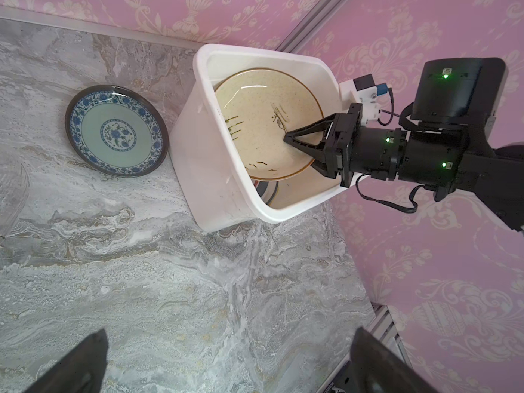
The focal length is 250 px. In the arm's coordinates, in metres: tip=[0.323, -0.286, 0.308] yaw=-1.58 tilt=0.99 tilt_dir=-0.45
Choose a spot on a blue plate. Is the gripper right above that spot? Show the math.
Blue plate: pixel (116, 130)
Where the gripper would land: (99, 322)
Error right in the image ≈ -0.022 m (measured parallel to the ground, though from here the point appears right of the landing spot)
Error up in the image ≈ 0.265 m
Image right, in the arm's axes = (cos(yaw), sin(yaw)) = (cos(-1.58), sin(-1.58)) = (-0.009, -1.000)
Image up, in the arm's axes = (-sin(yaw), cos(yaw)) = (1.000, -0.009)
Move = error right · image right + error up · image up = -0.022 · (-0.009, -1.000) + 0.265 · (1.000, -0.009) = (0.265, 0.020) m
Goal = tip + move = (0.323, -0.286) + (0.265, 0.020) = (0.588, -0.266) m
Distance to move = √(0.265² + 0.020²) = 0.266 m
Lined up (within 0.02 m)? 0.266 ≥ 0.02, so no
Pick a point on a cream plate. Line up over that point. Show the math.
Cream plate: pixel (261, 111)
Where the gripper would land: (99, 322)
Error right in the image ≈ 0.171 m
Error up in the image ≈ 0.297 m
Image right, in the arm's axes = (cos(yaw), sin(yaw)) = (cos(-1.58), sin(-1.58)) = (-0.009, -1.000)
Image up, in the arm's axes = (-sin(yaw), cos(yaw)) = (1.000, -0.009)
Move = error right · image right + error up · image up = 0.171 · (-0.009, -1.000) + 0.297 · (1.000, -0.009) = (0.295, -0.174) m
Goal = tip + move = (0.323, -0.286) + (0.295, -0.174) = (0.618, -0.460) m
Distance to move = √(0.295² + (-0.174)²) = 0.342 m
Lined up already (within 0.02 m)? 0.342 ≥ 0.02, so no
